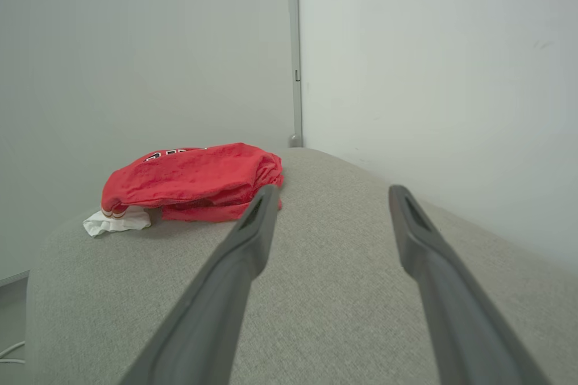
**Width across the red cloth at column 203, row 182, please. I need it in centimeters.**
10.5 centimeters

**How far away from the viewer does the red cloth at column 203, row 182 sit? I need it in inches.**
14.3 inches

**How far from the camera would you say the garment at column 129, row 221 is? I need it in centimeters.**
36.0 centimeters

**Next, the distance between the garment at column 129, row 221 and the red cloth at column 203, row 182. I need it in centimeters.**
11.2 centimeters

